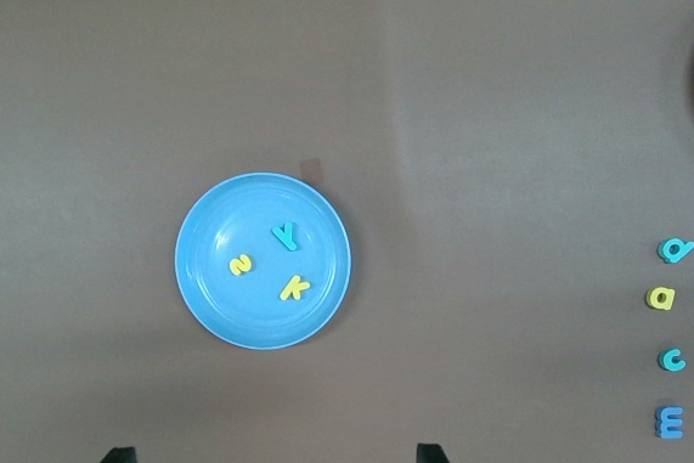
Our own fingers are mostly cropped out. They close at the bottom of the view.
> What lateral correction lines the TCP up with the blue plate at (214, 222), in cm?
left: 9.8 centimeters
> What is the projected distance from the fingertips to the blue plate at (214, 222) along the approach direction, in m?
0.384 meters
